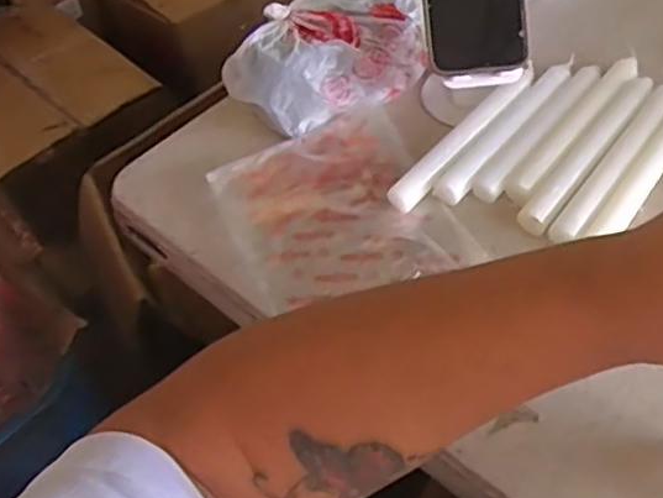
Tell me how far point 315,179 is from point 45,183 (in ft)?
2.658

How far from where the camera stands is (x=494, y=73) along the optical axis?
566 mm

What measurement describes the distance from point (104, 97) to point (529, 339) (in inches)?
44.54

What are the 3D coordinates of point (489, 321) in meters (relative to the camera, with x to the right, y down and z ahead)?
(0.062, 0.028, 0.279)

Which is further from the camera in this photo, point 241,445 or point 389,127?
point 389,127

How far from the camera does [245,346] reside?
32.5 centimetres

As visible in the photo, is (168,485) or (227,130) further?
(227,130)

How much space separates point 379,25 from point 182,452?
43.2 cm

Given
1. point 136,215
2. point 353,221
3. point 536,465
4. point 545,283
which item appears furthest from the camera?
point 136,215

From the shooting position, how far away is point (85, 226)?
41.15 inches

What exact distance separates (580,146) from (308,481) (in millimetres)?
369

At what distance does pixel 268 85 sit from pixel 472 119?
0.173 meters

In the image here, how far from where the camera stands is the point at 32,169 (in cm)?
123.0

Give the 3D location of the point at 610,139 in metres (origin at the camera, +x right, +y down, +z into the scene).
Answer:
(0.225, -0.088, 0.556)

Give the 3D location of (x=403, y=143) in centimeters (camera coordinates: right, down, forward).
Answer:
(6.2, -8.9, 60.4)

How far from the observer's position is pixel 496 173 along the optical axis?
0.554m

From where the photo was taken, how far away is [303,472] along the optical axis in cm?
30.7

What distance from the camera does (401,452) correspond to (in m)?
0.302

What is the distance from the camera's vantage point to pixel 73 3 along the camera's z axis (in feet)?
5.504

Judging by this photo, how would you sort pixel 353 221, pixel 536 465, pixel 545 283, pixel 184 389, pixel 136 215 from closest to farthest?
1. pixel 545 283
2. pixel 184 389
3. pixel 536 465
4. pixel 353 221
5. pixel 136 215

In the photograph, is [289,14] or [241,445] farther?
[289,14]

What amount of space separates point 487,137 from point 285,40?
19.2cm

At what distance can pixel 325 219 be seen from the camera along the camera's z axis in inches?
22.28
